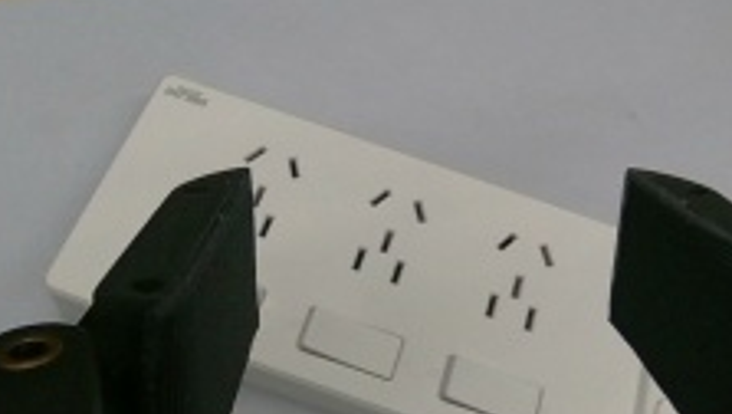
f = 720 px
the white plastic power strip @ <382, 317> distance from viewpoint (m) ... 0.215
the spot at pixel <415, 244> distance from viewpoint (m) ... 0.227
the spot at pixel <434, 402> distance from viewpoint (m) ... 0.205
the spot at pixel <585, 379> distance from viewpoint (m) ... 0.212
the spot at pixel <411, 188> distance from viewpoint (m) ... 0.236
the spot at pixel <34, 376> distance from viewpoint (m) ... 0.068
